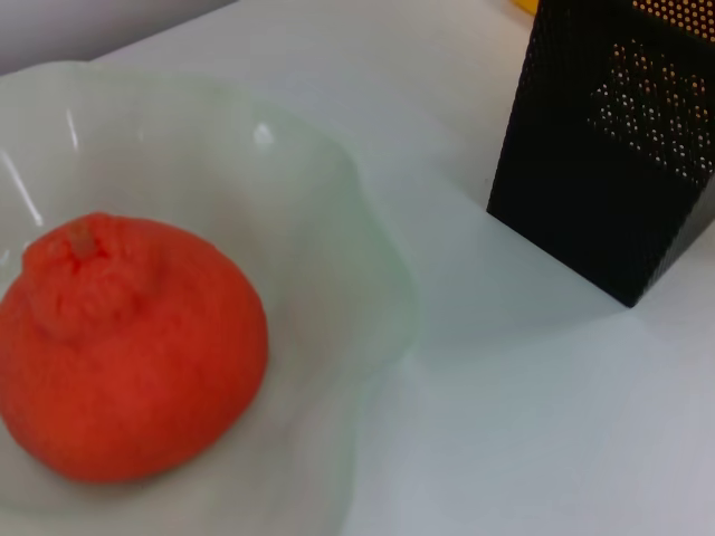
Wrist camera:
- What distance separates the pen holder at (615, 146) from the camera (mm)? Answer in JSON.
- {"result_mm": 225}
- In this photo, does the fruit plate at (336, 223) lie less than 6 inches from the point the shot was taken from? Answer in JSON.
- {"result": false}
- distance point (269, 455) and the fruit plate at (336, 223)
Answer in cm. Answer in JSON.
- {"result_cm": 8.0}
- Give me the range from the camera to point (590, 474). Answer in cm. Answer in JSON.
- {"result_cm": 22.7}
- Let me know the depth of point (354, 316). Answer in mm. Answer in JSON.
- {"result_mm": 219}
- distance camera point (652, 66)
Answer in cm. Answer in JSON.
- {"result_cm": 19.9}
